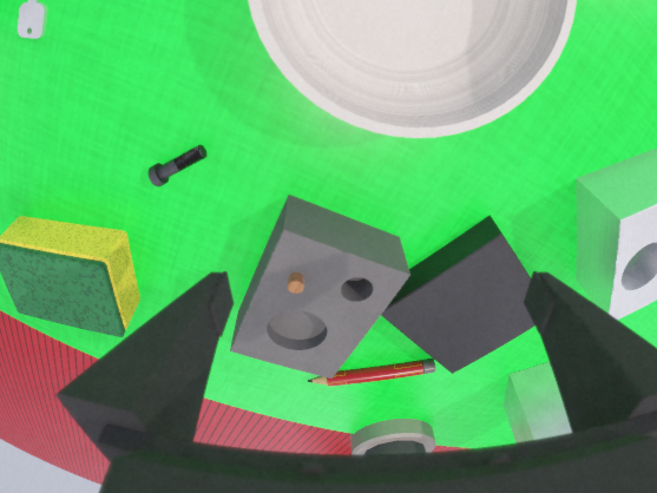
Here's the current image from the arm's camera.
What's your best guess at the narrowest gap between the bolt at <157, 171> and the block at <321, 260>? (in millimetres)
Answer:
49
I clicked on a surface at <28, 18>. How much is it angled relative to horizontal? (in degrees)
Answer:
0
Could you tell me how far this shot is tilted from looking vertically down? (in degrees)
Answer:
36
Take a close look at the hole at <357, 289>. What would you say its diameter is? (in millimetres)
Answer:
18
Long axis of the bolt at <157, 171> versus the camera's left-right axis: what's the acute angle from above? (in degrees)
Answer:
25
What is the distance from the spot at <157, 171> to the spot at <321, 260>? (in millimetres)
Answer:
100
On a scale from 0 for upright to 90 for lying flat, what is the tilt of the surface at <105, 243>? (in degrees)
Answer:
0
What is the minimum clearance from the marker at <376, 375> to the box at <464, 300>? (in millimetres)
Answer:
9
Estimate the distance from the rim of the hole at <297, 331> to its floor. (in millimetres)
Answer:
9
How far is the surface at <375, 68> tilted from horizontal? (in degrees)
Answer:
35
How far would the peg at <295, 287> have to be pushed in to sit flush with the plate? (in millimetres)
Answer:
7
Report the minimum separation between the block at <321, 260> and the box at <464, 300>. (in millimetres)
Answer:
6
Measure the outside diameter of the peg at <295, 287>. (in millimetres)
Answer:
8
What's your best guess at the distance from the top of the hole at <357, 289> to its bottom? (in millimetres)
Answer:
17
